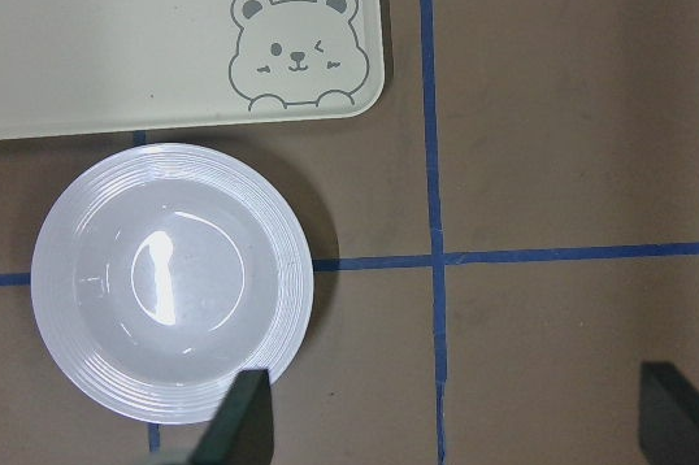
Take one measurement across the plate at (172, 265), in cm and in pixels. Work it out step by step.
Real span ≈ 22.1 cm
Edge pixels: (49, 350), (291, 212)
Span in pixels = √((291 − 49)² + (350 − 212)²) = 279 px
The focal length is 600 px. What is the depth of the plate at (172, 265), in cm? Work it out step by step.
Depth = focal length × real span / span in pixels = 600 × 22.1 / 279 = 47.5 cm
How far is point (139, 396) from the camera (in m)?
0.480
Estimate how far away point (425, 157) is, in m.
0.502
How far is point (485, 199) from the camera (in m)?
0.503
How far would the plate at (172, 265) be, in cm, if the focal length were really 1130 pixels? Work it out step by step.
Depth = focal length × real span / span in pixels = 1130 × 22.1 / 279 = 89.5 cm
